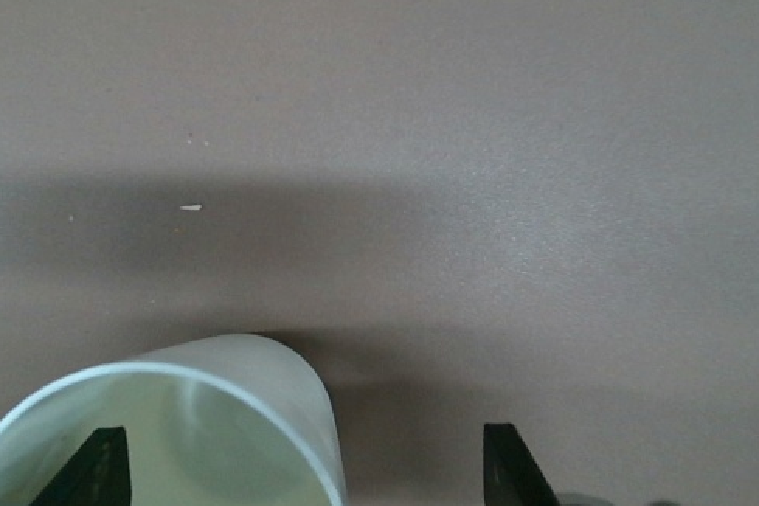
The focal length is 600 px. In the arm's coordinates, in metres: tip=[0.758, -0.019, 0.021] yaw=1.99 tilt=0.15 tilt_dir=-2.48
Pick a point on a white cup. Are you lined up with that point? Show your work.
White cup: at (225, 418)
Spot straight below the gripper: (312, 409)
Error right in the picture ≈ -0.028 m
Error up in the picture ≈ -0.003 m
Picture right, in the arm's axes = (cos(yaw), sin(yaw)) = (cos(1.99), sin(1.99)) = (-0.407, 0.913)
Picture up, in the arm's axes = (-sin(yaw), cos(yaw)) = (-0.913, -0.407)
Move = error right * picture right + error up * picture up = -0.028 * (-0.407, 0.913) + (-0.003) * (-0.913, -0.407) = (0.014, -0.024) m
Target = tip + move = (0.758, -0.019) + (0.014, -0.024) = (0.772, -0.043) m
Distance to move = sqrt(0.014^2 + (-0.024)^2) = 0.028 m
Lined up (within 0.02 m)? 0.028 >= 0.02, so no
